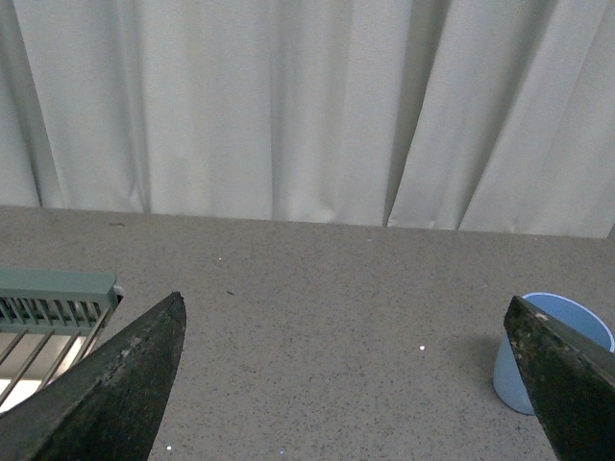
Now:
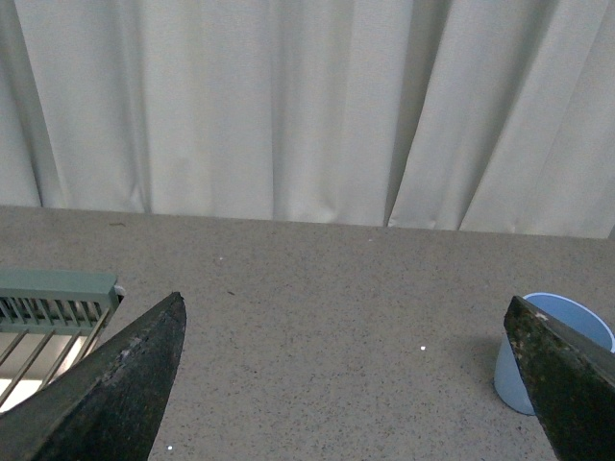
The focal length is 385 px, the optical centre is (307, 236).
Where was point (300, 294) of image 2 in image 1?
[299, 294]
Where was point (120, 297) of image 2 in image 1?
[119, 297]
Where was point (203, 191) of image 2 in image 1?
[202, 191]
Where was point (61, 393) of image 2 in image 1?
on the gripper
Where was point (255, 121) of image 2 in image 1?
[254, 121]
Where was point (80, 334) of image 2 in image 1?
[79, 334]
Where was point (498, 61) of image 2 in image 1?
[497, 61]
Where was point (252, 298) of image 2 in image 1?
[251, 298]
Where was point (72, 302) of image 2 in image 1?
[71, 302]
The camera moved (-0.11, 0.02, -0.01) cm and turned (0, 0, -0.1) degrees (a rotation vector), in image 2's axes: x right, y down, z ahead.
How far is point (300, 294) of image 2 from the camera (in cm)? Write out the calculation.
In image 1: (299, 294)
Lens distortion: small
With the camera's turn undone = (299, 294) rotated by (0, 0, 0.1) degrees = (299, 294)
Shift in x = 299 - 300 = -1 px, too small to triangulate
Estimated depth ≈ 51.2 cm
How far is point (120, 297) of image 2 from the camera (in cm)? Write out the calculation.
In image 1: (119, 297)
Lens distortion: small
With the camera's turn undone = (119, 297) rotated by (0, 0, 0.1) degrees = (119, 297)
Shift in x = 119 - 120 = -1 px, too small to triangulate
Estimated depth ≈ 50.9 cm
